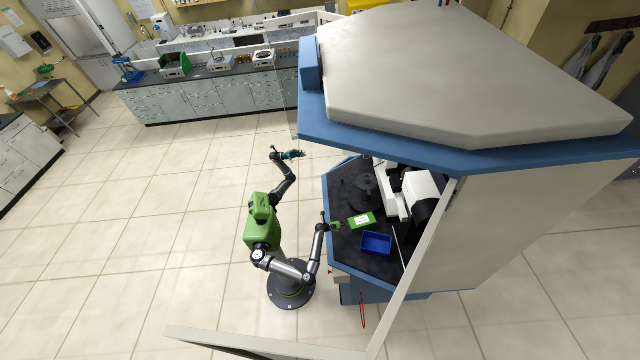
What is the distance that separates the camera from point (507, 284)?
2.434 metres

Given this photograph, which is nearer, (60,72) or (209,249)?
(209,249)

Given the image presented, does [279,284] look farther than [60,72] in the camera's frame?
No

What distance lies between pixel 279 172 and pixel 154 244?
6.287 ft

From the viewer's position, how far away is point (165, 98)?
14.701ft

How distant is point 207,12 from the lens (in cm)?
569.2

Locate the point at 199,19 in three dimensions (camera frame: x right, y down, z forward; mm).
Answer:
(-2896, -3857, 5789)

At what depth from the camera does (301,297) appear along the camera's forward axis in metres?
2.511

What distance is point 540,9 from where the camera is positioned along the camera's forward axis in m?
2.184

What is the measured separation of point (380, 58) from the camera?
3.321 feet

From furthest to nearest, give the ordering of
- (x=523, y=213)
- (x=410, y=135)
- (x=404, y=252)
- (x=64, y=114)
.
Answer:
(x=64, y=114) > (x=404, y=252) > (x=523, y=213) > (x=410, y=135)

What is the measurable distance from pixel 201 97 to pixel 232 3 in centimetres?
280.7

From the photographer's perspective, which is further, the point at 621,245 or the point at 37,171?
the point at 37,171

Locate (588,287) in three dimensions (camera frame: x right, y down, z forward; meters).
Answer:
(2.613, 1.046, 2.345)

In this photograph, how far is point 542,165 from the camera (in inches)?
26.47

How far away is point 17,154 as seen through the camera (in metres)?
3.961

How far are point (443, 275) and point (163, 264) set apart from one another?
311.7 cm

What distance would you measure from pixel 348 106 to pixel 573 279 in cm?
316.1

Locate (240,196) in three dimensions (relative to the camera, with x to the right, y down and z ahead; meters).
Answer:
(-1.169, 0.243, 3.543)

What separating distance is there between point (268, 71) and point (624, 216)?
5163 mm

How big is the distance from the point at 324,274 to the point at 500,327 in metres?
1.702

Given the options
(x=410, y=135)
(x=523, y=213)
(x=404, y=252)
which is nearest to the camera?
(x=410, y=135)

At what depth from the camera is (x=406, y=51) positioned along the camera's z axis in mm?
1030
